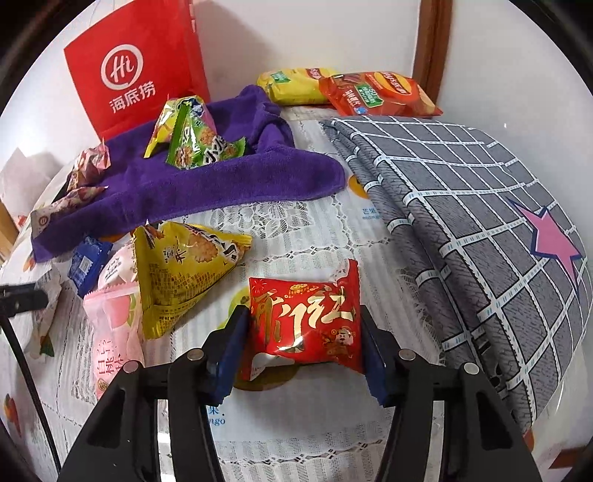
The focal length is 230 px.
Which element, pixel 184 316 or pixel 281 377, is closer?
pixel 281 377

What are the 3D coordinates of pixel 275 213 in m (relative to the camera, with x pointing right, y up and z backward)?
(-0.020, 0.029, -0.169)

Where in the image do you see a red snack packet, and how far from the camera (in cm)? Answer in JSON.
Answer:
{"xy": [308, 323], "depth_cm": 9.1}

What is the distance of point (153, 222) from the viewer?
0.544 ft

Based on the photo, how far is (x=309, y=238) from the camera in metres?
0.155

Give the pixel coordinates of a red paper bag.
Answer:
[137, 78]

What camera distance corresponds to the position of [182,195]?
159 millimetres

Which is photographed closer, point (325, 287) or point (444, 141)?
point (325, 287)

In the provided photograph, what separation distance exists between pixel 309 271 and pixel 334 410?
0.270ft

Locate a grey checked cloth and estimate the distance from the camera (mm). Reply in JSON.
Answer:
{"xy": [482, 230], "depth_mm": 120}

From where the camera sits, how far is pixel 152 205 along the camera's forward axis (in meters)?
0.156

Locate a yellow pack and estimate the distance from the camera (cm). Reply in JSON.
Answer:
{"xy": [182, 274], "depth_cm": 10.6}

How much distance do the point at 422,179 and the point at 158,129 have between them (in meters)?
0.299

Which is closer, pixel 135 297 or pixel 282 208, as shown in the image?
pixel 135 297

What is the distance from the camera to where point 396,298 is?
128 millimetres

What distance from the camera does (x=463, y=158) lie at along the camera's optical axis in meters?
0.192

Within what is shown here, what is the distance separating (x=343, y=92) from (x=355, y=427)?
1.152ft

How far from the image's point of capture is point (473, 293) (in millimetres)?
94

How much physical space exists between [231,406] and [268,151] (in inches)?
6.44

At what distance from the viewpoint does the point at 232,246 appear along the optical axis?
13.5 centimetres

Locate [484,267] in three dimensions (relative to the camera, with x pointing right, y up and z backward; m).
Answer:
(0.105, -0.009, -0.100)
